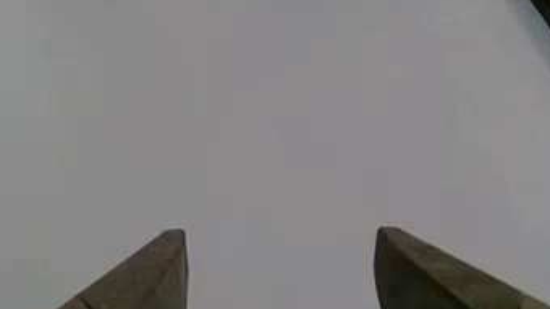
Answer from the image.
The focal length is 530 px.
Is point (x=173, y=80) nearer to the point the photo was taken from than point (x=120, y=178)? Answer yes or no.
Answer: no
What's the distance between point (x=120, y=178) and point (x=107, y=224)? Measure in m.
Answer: 0.027
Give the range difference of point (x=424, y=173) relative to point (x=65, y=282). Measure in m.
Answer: 0.096
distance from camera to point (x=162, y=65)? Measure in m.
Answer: 0.325
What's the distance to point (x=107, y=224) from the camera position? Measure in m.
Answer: 0.262
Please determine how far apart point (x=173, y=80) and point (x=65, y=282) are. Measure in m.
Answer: 0.138
